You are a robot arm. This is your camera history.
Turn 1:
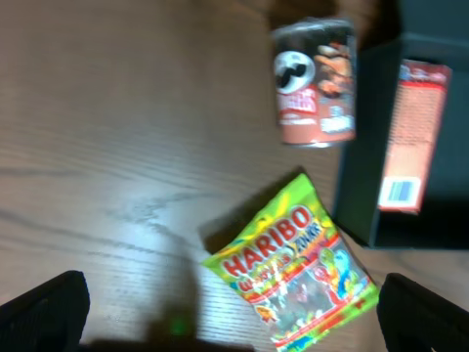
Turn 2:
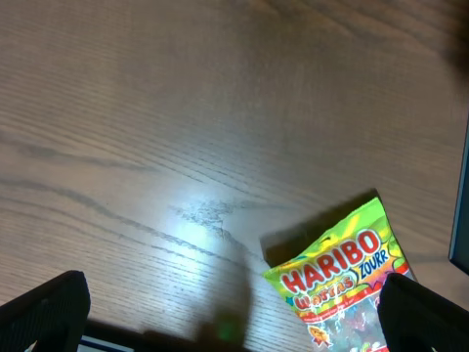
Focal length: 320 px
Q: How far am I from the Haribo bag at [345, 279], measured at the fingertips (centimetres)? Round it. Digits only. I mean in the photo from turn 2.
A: 27
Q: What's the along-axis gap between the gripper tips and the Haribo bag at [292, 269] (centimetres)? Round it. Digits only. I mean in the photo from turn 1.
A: 19
